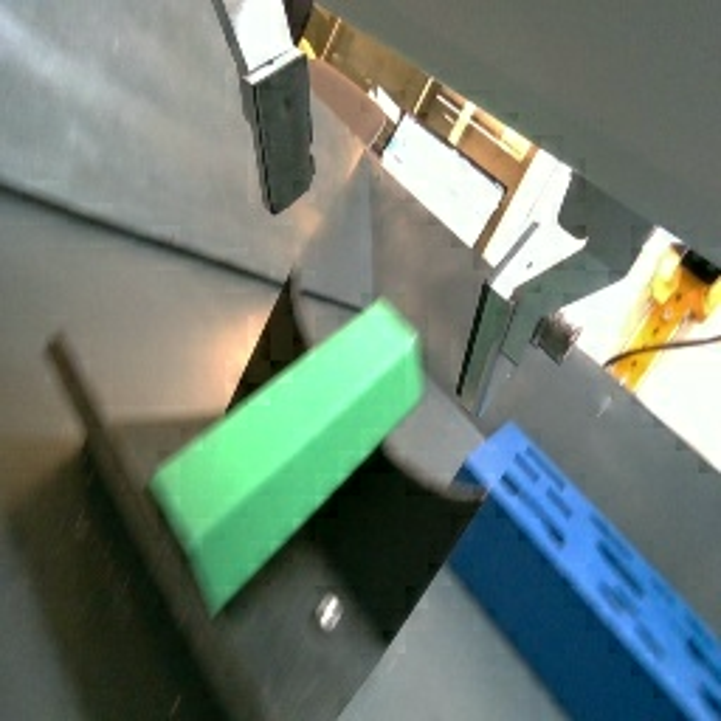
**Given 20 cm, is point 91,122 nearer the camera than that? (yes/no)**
No.

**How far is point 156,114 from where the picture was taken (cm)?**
The camera is 34.2 cm from point 156,114.

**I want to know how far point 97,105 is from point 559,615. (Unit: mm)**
That's roughly 388 mm.

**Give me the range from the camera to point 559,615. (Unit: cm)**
Point 559,615 sits about 25.7 cm away.

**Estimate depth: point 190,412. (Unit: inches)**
Somewhere near 8.9 in.

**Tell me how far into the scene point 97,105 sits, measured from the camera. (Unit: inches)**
It's roughly 11.8 in from the lens.

